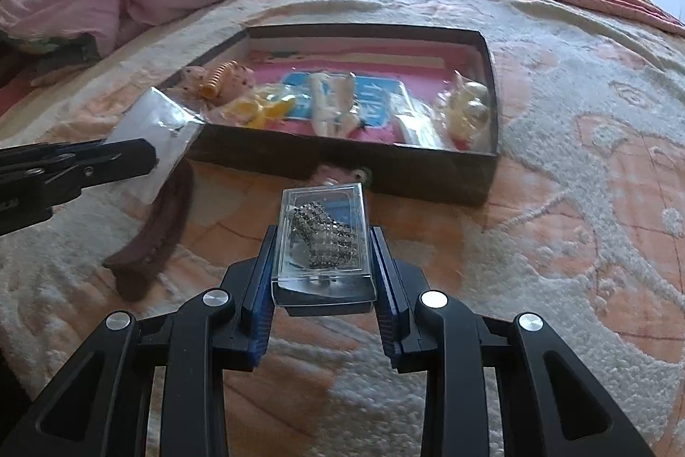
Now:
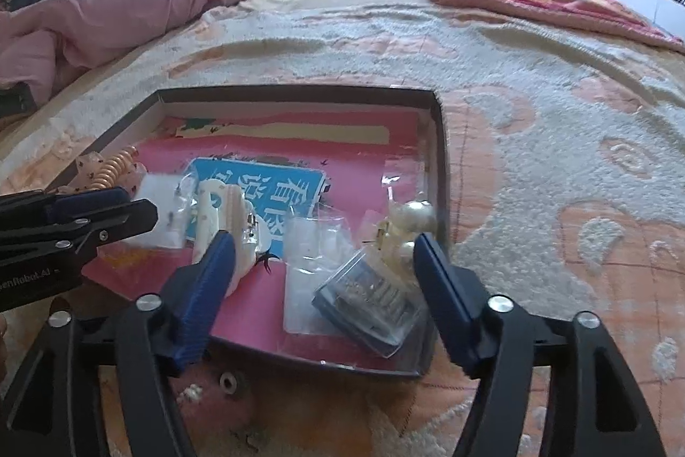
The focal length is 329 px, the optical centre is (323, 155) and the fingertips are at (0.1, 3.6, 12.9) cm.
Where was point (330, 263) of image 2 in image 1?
[425, 115]
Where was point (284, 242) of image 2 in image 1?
[381, 112]
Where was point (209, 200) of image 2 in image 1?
[320, 86]
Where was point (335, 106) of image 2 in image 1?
[401, 41]
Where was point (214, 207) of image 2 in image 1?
[324, 90]
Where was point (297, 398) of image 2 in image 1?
[401, 207]
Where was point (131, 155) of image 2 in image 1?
[234, 65]
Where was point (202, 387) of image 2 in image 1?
[337, 180]
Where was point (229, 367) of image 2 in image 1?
[358, 166]
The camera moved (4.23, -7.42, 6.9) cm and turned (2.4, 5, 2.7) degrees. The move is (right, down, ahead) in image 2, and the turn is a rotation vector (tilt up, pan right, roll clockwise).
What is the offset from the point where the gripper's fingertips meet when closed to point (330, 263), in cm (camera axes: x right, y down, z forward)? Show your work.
Same point in image 1: (425, 115)
Lens distortion: small
Corrected for the turn = (425, 115) rotated by (-2.4, -5, -2.7) degrees = (392, 126)
Shift in y = 126 - 263 = -137 px
Pixels from centre = 126 - 155 = -29 px
Depth = (focal length * move down - pixels from centre * move ahead) / shift = (329 * (-7.42) - (-29) * 6.9) / (-137) = (-2441.18 - (-200.1)) / (-137) = -2241.08 / (-137) = 16.4 cm
Right of the camera ~ 0.4 cm
Down from the camera ~ 5.6 cm
Offset = (right, down, depth) - fingertips = (0.4, 5.6, 16.4) - (0.1, 3.6, 12.9) = (0.3, 2.0, 3.5) cm
Would the fingertips close on that exact spot? no
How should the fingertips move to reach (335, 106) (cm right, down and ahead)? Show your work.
Same point in image 1: (401, 41)
Lens distortion: too large to triangulate
Depth by eye ~ 29.3 cm
Right of the camera = (x - centre x) * depth / focal length = (335 - 323) * 29.3 / 329 = 1.1 cm
Down from the camera = (y - centre y) * depth / focal length = (106 - 155) * 29.3 / 329 = -4.4 cm
Offset = (right, down, depth) - fingertips = (1.1, -4.4, 29.3) - (0.1, 3.6, 12.9) = (1.0, -8.0, 16.4) cm
Would the fingertips close on that exact spot? no
